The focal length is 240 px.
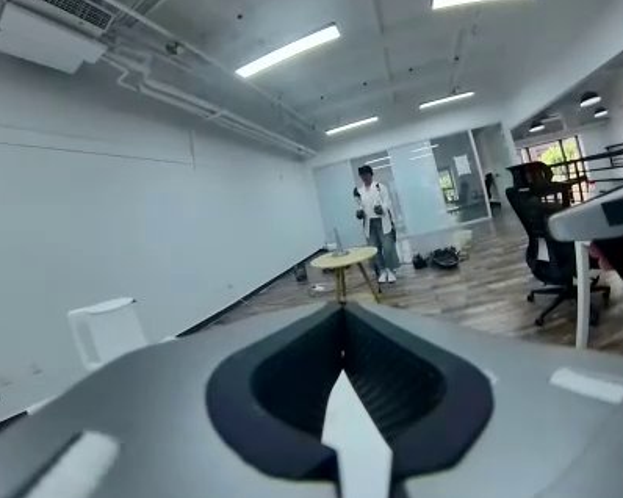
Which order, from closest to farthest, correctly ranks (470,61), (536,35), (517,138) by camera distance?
(536,35) → (470,61) → (517,138)

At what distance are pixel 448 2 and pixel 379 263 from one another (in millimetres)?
2917

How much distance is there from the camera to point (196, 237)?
2.770m

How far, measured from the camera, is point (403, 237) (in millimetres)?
5013

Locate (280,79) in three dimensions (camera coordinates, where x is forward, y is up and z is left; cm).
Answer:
(322.1, 272.8, 57.5)

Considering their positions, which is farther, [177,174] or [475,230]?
[475,230]

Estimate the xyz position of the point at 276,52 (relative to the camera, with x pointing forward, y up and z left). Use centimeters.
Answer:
(168.7, 176.0, 37.9)

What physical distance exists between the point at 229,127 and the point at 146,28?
167.2cm

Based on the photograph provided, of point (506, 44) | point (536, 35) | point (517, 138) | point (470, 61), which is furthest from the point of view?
point (517, 138)

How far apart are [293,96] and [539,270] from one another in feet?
14.832

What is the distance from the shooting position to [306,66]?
117.78 inches

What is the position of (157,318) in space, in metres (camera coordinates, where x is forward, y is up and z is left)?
(2.227, -0.745, 1.524)

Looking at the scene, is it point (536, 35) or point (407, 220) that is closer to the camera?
point (536, 35)

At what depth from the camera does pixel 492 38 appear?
7.205 ft

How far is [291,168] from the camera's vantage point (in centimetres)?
506.6

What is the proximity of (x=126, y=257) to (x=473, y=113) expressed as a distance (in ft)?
19.550

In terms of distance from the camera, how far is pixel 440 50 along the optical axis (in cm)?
272.3

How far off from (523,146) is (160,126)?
653.8 centimetres

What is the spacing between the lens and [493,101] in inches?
130.03

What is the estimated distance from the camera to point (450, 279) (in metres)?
2.403

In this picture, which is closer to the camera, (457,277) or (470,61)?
(457,277)

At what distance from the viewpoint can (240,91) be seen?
314.2 cm

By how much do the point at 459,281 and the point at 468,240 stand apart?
129.8 centimetres
